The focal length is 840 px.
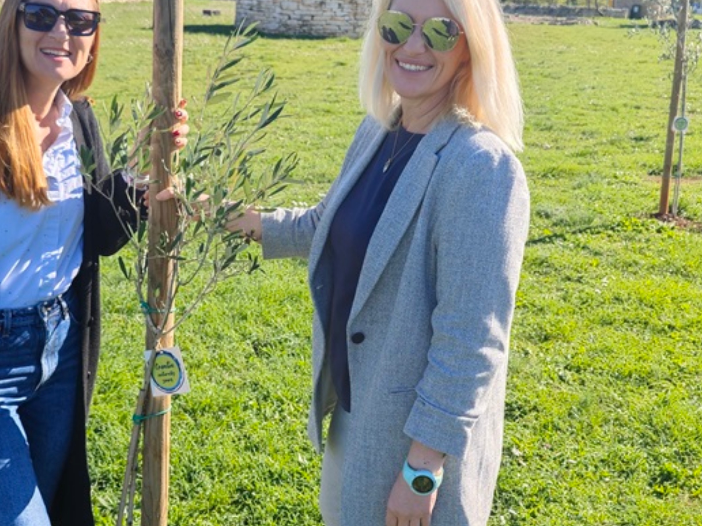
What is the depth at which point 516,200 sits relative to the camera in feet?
7.24

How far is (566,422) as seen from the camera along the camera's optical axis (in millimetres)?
5113

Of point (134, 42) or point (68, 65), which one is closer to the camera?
point (68, 65)

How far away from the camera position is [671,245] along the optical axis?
8.26 meters

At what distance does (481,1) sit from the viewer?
91.1 inches

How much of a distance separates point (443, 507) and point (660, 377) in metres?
3.80

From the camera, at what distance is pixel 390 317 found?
235cm

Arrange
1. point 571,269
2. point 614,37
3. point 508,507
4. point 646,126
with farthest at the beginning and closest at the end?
point 614,37
point 646,126
point 571,269
point 508,507

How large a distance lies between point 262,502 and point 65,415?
67.1 inches

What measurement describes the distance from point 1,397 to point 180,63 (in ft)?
3.63

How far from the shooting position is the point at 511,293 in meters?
2.20

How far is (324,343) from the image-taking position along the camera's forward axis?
2.58 meters

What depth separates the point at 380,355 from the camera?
235 cm

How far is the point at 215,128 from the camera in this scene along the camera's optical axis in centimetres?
253

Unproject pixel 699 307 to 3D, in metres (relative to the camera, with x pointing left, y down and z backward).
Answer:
(-2.70, 0.34, -6.86)

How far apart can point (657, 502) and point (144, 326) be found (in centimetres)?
334

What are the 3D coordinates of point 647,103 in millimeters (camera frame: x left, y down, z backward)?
(-5836, -3180, -17188)

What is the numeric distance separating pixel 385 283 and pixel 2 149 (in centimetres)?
113

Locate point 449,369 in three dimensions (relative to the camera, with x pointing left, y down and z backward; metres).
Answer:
(-0.24, 0.27, -2.17)

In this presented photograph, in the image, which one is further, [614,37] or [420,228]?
[614,37]

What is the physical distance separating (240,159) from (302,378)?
311cm

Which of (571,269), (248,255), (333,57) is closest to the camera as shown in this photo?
(248,255)

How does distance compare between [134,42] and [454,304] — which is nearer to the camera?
[454,304]
